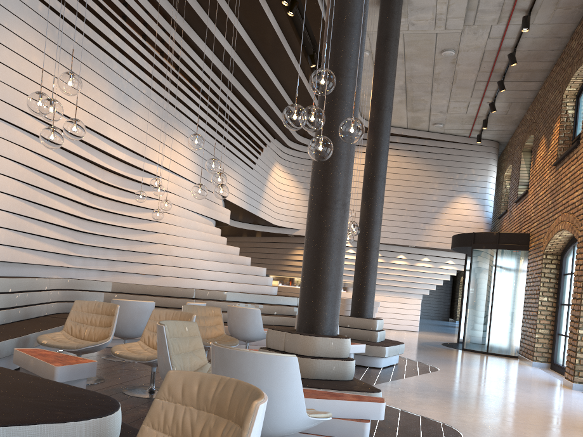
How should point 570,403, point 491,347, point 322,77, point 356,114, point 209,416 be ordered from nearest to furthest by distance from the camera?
point 209,416, point 322,77, point 356,114, point 570,403, point 491,347

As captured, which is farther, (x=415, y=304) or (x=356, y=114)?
(x=415, y=304)

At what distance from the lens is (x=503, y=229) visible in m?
16.7

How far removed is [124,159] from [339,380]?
5107 mm

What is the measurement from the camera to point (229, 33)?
1062 centimetres

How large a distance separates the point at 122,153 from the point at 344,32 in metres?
4.25

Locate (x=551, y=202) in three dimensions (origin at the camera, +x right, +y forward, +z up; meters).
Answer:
(4.91, 10.82, 0.29)

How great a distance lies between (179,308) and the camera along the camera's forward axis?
31.0ft

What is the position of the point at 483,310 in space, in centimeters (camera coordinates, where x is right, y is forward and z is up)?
(438, 1271, -210)

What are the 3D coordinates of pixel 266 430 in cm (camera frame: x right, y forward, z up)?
(-13, 280, -110)

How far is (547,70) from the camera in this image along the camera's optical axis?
12.3 metres

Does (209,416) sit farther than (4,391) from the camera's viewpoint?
No

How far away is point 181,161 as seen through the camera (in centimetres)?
1003

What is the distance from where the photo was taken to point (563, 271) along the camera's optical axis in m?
10.7

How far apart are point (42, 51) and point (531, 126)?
1143cm

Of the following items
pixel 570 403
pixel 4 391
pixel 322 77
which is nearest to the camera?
pixel 4 391

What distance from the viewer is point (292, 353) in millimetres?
4681

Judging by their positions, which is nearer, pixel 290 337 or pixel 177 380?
pixel 177 380

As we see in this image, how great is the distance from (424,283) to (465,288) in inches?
144

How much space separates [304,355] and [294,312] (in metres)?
5.97

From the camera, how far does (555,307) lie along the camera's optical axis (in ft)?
35.5

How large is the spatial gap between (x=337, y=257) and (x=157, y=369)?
280 cm

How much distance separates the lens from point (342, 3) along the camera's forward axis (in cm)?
516
